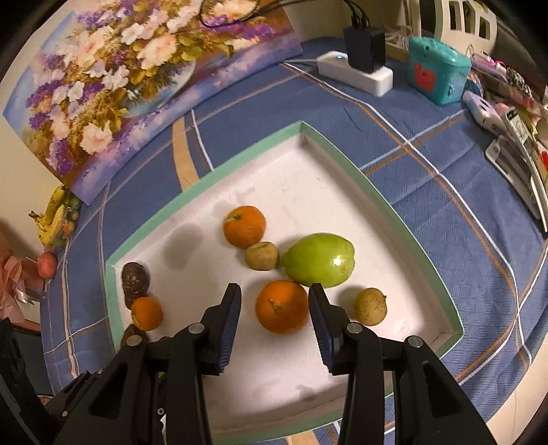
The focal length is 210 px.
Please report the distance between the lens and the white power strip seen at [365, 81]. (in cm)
20.8
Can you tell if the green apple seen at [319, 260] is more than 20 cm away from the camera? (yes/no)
No
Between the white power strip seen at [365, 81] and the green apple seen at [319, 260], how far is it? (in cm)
25.7
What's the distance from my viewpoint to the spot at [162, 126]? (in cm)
32.8
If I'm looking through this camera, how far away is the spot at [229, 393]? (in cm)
14.3
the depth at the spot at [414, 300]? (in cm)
12.9
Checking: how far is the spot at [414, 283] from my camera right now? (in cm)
13.3
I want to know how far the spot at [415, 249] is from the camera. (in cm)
12.2
